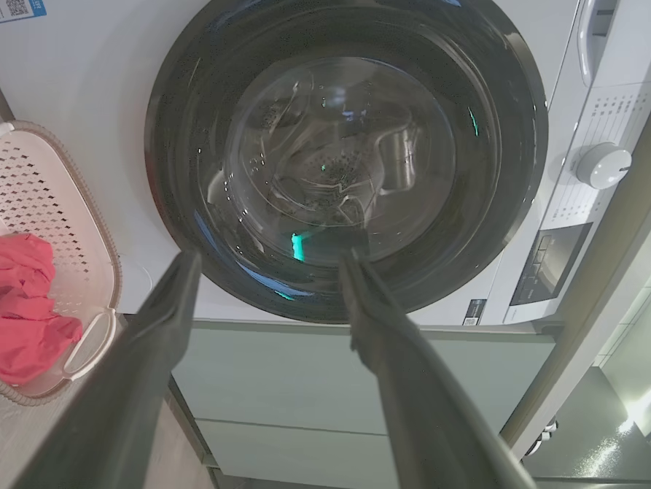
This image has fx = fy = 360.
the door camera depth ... 42 centimetres
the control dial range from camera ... 42 centimetres
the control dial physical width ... 6 centimetres
